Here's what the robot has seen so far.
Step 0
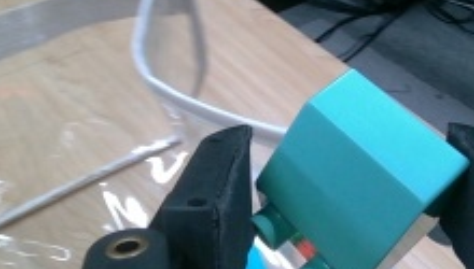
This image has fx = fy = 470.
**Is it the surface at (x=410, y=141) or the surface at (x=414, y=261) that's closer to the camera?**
Going with the surface at (x=410, y=141).

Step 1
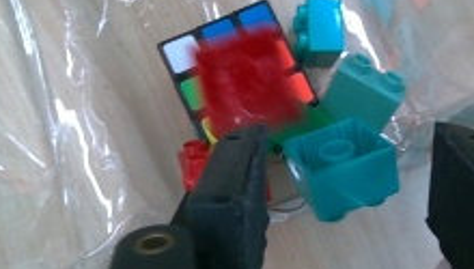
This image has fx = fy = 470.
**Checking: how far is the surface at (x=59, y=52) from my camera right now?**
Approximately 27.2 cm.

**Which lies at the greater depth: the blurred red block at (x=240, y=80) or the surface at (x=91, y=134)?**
The surface at (x=91, y=134), I'd say.

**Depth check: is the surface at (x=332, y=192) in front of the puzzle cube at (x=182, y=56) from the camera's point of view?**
Yes.

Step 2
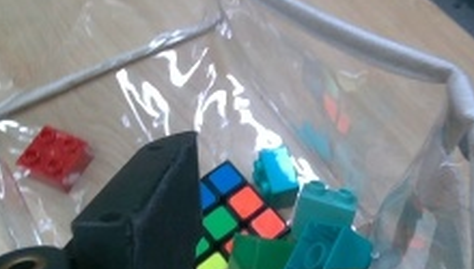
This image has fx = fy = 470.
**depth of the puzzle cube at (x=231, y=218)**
Estimated at 25.8 cm.

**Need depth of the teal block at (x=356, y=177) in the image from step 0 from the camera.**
Roughly 8.3 cm from the viewpoint.

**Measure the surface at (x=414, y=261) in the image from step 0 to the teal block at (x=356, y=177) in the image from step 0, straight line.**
Around 30.8 cm.

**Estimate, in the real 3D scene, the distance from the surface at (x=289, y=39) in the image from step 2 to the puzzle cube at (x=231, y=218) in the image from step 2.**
It comes to 19.7 cm.

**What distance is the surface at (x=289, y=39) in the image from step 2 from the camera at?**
Roughly 40.1 cm from the viewpoint.

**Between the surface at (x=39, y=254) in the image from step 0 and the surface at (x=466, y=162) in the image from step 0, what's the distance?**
Close to 35.1 cm.

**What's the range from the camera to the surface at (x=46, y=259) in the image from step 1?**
Around 25.8 cm.

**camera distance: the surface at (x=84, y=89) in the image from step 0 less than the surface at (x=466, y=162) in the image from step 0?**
No.

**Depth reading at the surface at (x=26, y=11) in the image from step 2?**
Its depth is about 40.5 cm.

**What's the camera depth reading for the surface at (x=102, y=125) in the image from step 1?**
Maybe 26.7 cm.

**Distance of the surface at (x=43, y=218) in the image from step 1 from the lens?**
About 26.1 cm.

